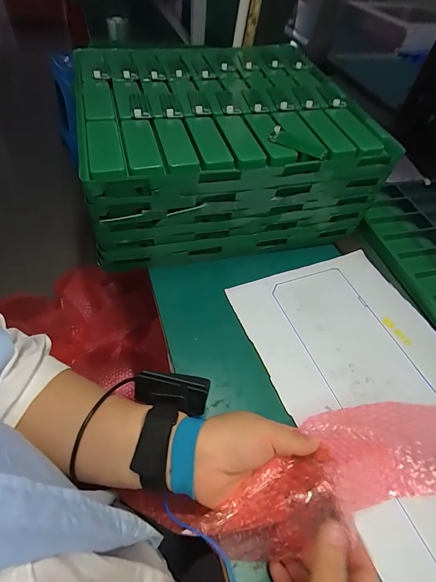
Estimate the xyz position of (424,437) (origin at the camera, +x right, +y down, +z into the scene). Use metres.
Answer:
(0.202, 0.143, 0.314)

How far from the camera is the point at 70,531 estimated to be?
0.588ft

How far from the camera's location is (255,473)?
0.906ft

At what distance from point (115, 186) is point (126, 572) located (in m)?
0.33

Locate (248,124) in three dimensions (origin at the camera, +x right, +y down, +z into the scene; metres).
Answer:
(0.043, -0.237, 0.459)

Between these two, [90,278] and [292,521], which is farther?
[90,278]

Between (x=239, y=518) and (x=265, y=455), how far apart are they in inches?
1.98

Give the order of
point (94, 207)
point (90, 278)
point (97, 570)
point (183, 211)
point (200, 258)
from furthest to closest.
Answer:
1. point (90, 278)
2. point (200, 258)
3. point (183, 211)
4. point (94, 207)
5. point (97, 570)

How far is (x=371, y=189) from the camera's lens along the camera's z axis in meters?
0.44

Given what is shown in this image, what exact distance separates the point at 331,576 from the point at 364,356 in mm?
241

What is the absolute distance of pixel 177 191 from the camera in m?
0.36

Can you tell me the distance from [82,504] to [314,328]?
31.7 centimetres

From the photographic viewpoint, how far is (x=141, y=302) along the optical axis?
3.388 ft

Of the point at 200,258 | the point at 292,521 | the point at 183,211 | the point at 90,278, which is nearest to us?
the point at 292,521

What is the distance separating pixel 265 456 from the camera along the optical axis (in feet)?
0.88

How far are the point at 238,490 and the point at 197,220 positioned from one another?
0.976 ft

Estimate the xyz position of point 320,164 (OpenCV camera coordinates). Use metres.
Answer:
(0.124, -0.153, 0.389)

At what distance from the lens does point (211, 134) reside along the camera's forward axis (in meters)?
0.46

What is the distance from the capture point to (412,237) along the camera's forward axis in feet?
1.76

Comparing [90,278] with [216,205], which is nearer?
[216,205]

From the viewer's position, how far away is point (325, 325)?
0.42 metres

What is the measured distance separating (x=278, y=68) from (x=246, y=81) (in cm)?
7.7

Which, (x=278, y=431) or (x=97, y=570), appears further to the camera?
(x=278, y=431)
